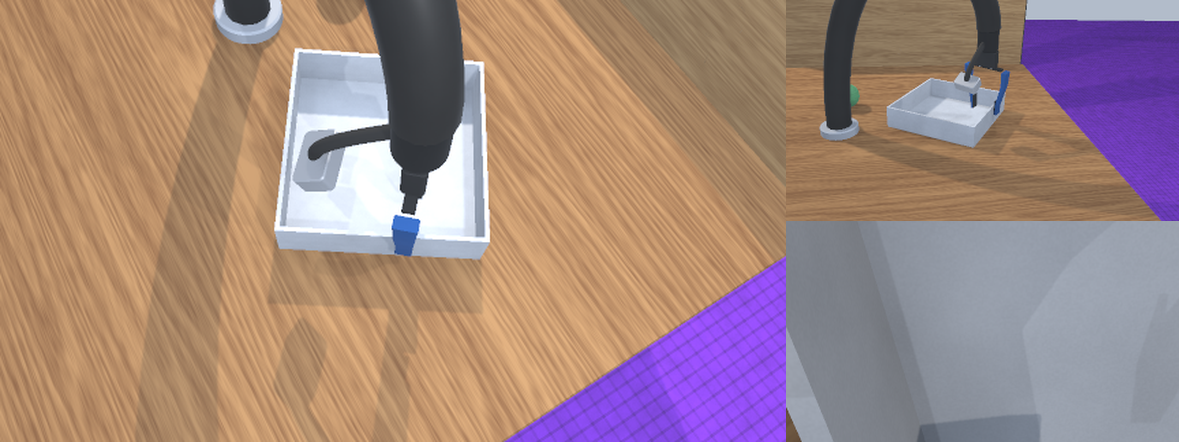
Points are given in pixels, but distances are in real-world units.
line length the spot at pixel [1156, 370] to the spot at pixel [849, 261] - 8.3 cm.
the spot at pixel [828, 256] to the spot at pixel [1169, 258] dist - 7.7 cm.
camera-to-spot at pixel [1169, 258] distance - 13.1 cm.
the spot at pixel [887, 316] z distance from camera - 13.8 cm.
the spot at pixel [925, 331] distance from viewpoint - 14.0 cm.
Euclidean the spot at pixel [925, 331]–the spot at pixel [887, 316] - 1.0 cm.
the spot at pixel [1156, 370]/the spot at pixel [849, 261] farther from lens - The spot at pixel [1156, 370].
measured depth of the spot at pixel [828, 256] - 10.5 cm.
